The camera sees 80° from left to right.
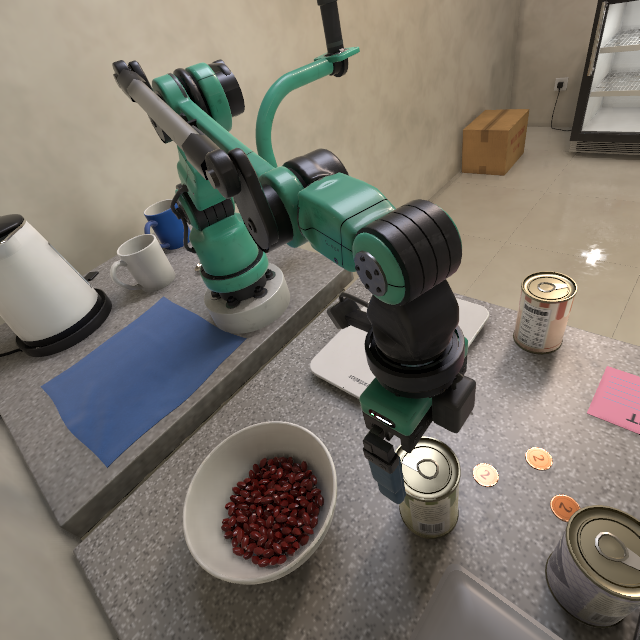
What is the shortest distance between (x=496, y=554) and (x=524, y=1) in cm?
359.1

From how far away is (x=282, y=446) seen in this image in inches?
16.80

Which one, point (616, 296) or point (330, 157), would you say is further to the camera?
point (616, 296)

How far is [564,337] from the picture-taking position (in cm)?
49.6

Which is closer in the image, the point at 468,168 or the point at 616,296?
the point at 616,296

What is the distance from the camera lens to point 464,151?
8.796 feet

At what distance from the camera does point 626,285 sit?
167.5 cm

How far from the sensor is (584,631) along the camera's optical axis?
0.29 metres

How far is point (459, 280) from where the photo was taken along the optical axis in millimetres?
1939

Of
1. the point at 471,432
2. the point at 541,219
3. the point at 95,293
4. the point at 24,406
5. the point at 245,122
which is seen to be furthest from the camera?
the point at 541,219

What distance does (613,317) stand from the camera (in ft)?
5.14

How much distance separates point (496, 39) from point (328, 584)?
10.922 ft

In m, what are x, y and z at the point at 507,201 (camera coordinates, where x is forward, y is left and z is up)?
(2.378, -1.163, 0.735)

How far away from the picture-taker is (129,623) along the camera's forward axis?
36.6cm

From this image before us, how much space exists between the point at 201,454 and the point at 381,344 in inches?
14.40

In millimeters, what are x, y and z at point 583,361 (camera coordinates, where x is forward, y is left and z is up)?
(464, -319, -50)

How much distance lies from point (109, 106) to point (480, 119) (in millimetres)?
2459

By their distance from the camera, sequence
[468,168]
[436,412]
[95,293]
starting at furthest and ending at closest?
[468,168] > [95,293] > [436,412]

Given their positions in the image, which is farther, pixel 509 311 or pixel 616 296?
pixel 616 296

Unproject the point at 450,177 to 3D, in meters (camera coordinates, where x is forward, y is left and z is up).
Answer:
(2.744, -0.934, 1.020)

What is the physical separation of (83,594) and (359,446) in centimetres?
31.3

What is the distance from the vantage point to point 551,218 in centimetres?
215.0

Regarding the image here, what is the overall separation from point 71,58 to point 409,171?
179.9cm
